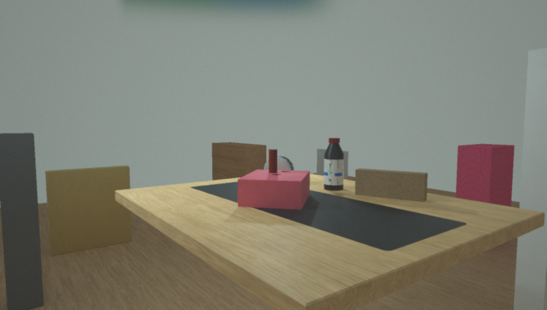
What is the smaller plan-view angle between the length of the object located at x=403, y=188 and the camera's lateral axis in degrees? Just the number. 33
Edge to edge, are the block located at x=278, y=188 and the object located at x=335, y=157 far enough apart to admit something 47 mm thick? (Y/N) Y
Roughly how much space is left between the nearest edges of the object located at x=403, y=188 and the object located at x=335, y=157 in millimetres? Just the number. 52
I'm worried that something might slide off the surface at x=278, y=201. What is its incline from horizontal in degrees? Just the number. 90
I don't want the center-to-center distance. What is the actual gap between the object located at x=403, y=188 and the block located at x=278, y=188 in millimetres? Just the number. 116
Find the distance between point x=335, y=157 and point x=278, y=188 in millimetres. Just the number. 262
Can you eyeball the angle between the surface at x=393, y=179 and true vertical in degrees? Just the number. 0
